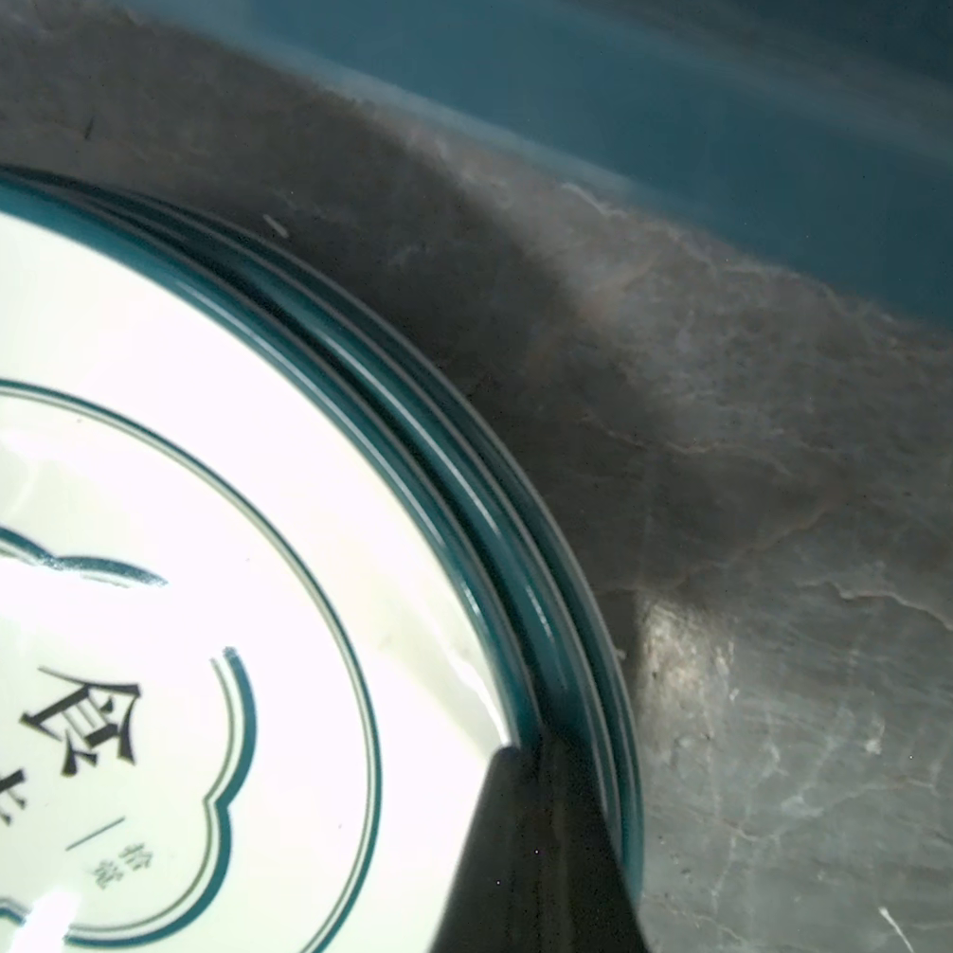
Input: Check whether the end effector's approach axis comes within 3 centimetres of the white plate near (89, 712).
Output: no
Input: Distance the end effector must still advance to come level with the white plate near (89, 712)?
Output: 2.0 centimetres
